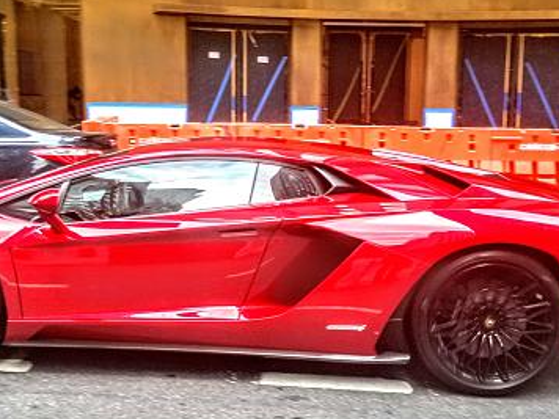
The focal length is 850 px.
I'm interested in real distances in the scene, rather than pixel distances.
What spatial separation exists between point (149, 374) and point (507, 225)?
6.72 ft

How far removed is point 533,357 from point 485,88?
1370 centimetres

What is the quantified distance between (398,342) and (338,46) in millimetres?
13735

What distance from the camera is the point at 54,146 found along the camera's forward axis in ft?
26.4

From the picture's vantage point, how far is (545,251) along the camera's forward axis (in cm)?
422

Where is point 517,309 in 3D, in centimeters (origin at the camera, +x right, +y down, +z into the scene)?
(120, 51, 427)

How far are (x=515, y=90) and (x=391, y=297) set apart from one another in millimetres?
14058

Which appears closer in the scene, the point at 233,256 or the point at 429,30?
the point at 233,256

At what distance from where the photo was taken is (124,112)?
55.2 feet

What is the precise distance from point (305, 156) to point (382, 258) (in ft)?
2.44

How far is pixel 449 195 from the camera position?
14.5 ft

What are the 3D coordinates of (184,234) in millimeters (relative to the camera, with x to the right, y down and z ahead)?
(-490, 130, 4370)

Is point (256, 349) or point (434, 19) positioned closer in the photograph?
point (256, 349)

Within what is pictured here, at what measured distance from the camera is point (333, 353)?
437cm

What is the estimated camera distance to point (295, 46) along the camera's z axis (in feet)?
56.0

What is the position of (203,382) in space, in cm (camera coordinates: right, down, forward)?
(-41, 92, 448)

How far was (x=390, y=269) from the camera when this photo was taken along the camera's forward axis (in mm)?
4211

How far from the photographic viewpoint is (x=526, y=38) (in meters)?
17.1

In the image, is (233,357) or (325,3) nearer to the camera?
(233,357)

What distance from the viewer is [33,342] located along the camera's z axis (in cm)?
453

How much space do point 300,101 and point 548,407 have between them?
530 inches
